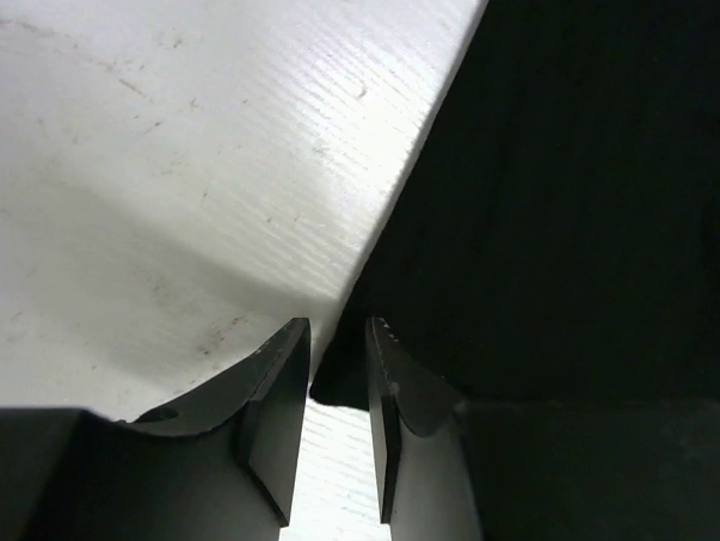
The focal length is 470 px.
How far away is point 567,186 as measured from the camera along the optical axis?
16.7 cm

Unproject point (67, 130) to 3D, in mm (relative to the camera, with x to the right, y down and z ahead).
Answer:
(-74, -35, 115)

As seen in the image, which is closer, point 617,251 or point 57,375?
point 57,375

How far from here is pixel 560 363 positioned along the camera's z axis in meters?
0.191

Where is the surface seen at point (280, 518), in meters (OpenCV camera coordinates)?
(-0.018, 0.055, 0.102)

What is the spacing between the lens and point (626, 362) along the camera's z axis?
0.667 ft

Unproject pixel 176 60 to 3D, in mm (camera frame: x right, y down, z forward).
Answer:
(-47, -54, 118)

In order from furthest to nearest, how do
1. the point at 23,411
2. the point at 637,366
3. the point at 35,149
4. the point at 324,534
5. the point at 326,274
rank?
1. the point at 637,366
2. the point at 324,534
3. the point at 326,274
4. the point at 35,149
5. the point at 23,411

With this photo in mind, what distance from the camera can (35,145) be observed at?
0.372ft

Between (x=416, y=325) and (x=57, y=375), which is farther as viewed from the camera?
(x=416, y=325)

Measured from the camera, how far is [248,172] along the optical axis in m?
0.132

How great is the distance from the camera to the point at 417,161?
14.7 cm

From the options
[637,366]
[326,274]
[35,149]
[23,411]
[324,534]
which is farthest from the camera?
[637,366]

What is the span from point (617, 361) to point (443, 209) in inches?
4.45

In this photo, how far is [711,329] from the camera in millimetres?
213

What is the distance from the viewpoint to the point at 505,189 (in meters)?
0.160

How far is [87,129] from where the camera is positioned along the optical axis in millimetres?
116

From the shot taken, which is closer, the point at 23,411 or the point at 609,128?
the point at 23,411

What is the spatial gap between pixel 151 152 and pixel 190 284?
39mm

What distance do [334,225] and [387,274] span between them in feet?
0.081

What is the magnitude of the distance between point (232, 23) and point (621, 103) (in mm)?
132

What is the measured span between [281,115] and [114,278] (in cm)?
6.6

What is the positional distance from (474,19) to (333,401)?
131 mm
